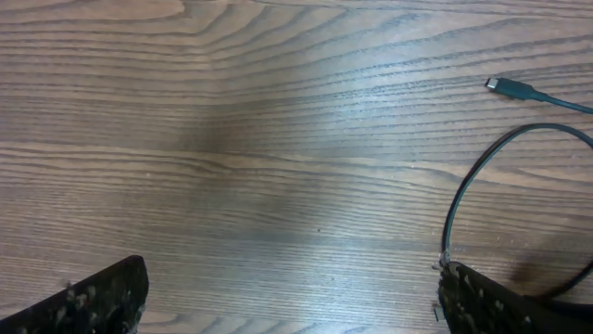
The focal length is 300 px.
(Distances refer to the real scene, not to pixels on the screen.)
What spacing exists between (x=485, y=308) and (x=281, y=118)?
0.207 meters

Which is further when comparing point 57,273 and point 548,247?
point 57,273

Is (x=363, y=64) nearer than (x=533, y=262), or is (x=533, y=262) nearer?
(x=363, y=64)

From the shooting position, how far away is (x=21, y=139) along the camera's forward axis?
0.268m

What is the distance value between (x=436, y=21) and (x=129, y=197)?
0.304 m

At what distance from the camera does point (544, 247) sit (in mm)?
270

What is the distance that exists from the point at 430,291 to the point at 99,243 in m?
0.318

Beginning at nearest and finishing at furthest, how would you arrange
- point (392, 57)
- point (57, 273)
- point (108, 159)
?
point (392, 57) → point (108, 159) → point (57, 273)

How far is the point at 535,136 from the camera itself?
0.828 feet

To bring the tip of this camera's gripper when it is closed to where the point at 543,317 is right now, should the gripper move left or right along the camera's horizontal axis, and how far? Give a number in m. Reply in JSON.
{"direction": "right", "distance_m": 0.052}

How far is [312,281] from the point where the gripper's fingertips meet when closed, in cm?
20.4

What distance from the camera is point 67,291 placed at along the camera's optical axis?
0.221 feet

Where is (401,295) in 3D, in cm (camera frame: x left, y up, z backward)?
(-9.9, -12.1, -28.4)

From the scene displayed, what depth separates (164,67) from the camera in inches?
9.92

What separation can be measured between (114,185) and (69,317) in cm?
24.2

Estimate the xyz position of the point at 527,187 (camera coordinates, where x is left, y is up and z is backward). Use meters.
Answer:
(-0.202, -0.018, -0.261)

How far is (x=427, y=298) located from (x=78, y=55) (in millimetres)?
381

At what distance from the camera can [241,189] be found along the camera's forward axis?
0.270 m

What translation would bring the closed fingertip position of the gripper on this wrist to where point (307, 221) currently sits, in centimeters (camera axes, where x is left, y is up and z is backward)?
(-1.0, -1.5, -17.8)

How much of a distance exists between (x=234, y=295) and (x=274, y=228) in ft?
0.262

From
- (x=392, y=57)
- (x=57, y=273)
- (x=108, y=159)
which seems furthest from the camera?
(x=57, y=273)

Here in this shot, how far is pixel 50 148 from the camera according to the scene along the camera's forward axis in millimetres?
269

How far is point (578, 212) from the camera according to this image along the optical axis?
0.864 ft

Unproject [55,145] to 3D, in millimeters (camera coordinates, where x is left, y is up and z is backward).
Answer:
(218, 20, -268)

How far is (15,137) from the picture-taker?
26.8 centimetres

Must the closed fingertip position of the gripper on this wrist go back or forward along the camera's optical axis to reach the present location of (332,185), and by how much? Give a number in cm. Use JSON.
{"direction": "forward", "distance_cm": 17.1}
